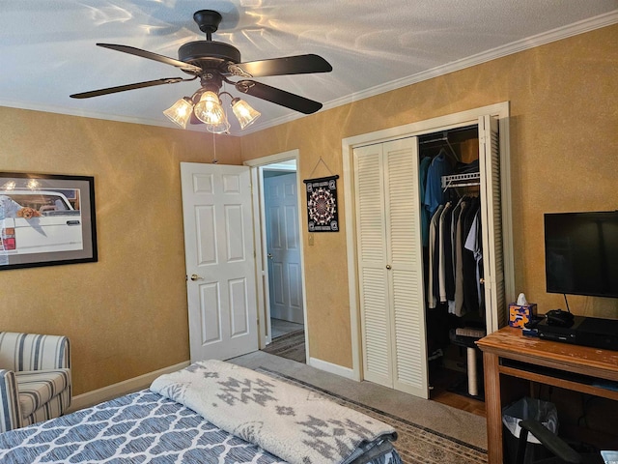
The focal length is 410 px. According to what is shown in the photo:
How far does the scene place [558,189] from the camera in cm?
244

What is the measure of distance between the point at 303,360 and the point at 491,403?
2235 mm

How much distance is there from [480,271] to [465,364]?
1.13 meters

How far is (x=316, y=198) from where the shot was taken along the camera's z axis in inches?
149

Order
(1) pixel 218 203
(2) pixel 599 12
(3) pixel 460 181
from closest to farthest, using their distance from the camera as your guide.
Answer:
(2) pixel 599 12
(3) pixel 460 181
(1) pixel 218 203

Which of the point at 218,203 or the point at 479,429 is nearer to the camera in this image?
the point at 479,429

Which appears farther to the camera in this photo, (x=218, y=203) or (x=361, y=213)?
(x=218, y=203)

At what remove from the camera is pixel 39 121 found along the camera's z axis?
3193mm

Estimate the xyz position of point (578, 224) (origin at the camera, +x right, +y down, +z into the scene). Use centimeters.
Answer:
(143, -4, 216)

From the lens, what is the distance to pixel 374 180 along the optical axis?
10.9 feet

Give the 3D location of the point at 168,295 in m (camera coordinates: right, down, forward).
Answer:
(-1.34, 0.61, 3.90)

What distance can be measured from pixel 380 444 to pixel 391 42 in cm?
210

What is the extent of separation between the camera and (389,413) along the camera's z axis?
9.62 ft

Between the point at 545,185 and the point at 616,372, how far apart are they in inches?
45.8

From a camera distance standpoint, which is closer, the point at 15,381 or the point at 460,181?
the point at 15,381

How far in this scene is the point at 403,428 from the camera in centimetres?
272

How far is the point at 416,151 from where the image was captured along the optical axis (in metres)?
3.04

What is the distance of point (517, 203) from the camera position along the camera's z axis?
8.55 feet

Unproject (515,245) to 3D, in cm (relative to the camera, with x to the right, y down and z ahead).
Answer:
(133, 8, 262)

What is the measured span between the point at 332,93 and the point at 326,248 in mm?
1356

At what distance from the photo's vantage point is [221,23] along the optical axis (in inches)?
80.3

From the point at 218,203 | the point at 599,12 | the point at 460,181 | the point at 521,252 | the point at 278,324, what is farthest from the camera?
the point at 278,324

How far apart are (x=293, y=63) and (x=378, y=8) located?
65 cm
